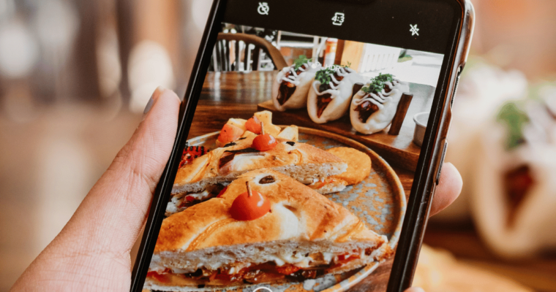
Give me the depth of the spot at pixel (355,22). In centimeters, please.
14.6 centimetres

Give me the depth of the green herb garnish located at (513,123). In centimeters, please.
25.4 centimetres

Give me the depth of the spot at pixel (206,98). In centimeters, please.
17.1 centimetres

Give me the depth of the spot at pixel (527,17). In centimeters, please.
25.6 centimetres

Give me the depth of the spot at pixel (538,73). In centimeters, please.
25.8 centimetres

